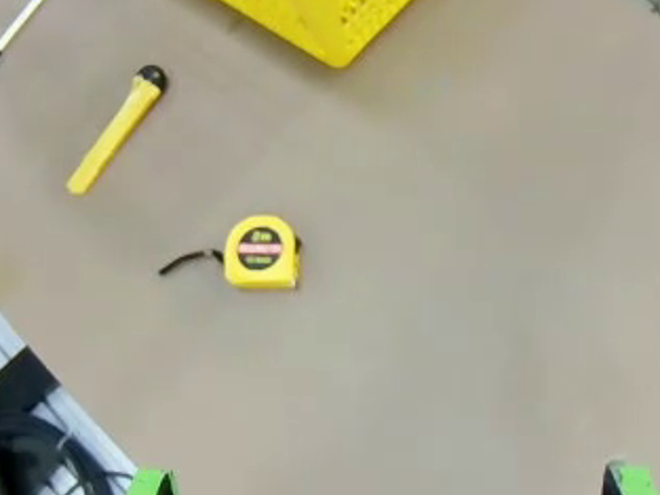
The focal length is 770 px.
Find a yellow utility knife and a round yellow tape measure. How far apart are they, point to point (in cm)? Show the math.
Yellow utility knife: at (146, 87), depth ≈ 69.6 cm
Round yellow tape measure: at (260, 255), depth ≈ 61.0 cm
Gap in the image plane ≈ 20.4 cm
Depth gap = 69.6 − 61.0 = 8.6 cm
Straight-line distance = √(gap in the image plane² + depth gap²) = √(20.4² + 8.6²) = 22.1 cm
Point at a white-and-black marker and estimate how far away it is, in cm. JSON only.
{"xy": [34, 3], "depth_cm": 78.1}
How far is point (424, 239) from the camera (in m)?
0.617
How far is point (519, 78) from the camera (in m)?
0.656
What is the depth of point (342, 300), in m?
0.609
